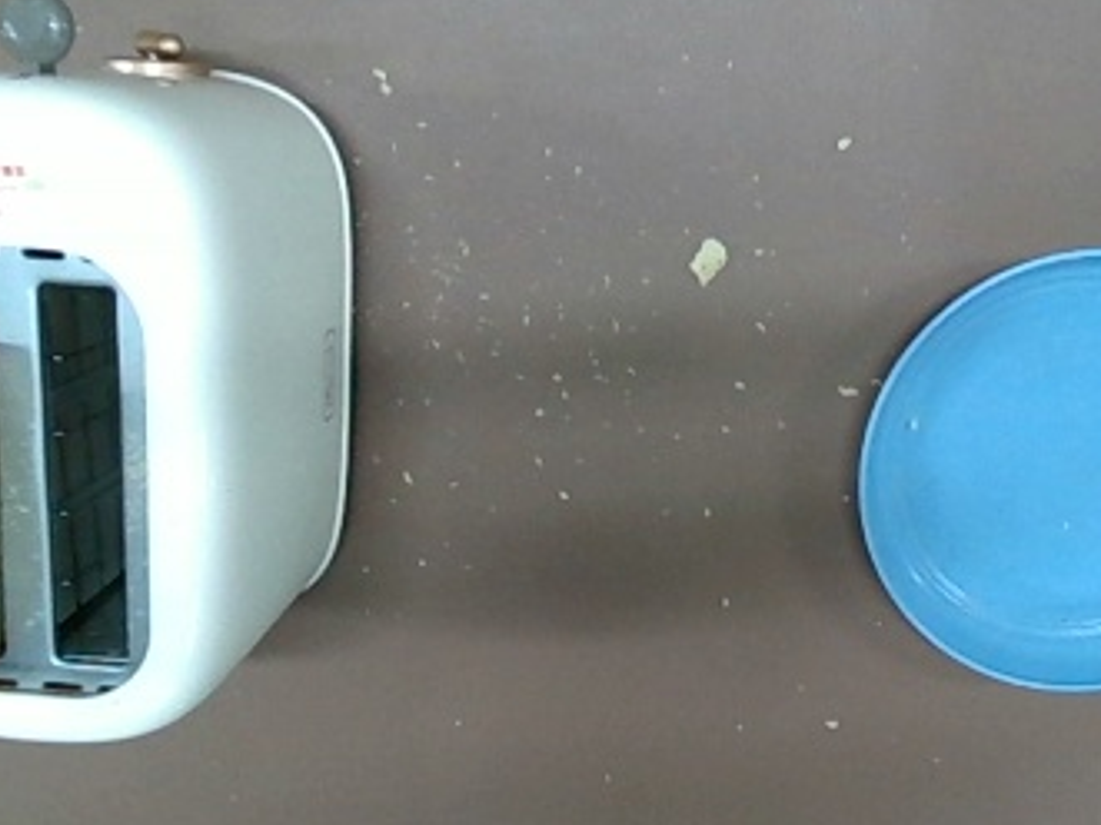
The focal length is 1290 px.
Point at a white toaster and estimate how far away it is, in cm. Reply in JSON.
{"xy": [141, 214], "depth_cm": 39.3}
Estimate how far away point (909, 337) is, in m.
0.56
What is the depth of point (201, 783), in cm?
61.6
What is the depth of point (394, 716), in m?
0.61
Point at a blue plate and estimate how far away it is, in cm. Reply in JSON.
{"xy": [1089, 477], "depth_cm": 57.0}
